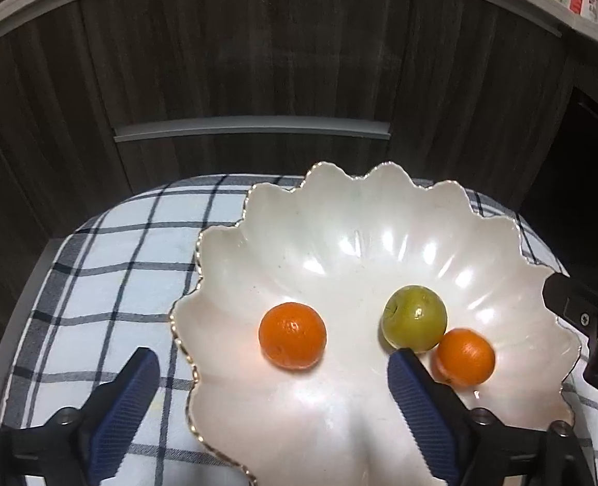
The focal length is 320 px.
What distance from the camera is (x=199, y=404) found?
13.6 centimetres

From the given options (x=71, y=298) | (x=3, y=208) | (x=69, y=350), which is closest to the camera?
(x=69, y=350)

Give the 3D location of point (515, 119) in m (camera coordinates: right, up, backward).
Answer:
(0.482, 0.280, -0.549)

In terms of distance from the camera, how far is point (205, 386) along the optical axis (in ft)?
0.493

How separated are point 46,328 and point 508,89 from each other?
32.35 inches

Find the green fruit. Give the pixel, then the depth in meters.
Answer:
[415, 318], 0.193 meters

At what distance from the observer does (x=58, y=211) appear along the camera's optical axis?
71.7 cm

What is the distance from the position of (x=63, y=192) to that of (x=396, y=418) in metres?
0.880

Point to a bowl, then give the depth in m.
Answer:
(329,244), 0.272 m

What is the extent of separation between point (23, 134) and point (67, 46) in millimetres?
272

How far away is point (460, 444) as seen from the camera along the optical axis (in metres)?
0.061

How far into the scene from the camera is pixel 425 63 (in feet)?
1.610

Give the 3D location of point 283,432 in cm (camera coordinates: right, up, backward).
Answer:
(-0.8, -11.7, -17.2)

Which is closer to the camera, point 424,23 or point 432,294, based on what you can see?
point 432,294

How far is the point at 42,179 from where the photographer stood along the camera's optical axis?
628 millimetres

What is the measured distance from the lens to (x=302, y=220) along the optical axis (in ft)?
0.863

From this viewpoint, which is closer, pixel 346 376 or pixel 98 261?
pixel 346 376

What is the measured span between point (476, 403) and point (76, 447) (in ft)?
0.793

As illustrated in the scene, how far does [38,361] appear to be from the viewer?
0.185m
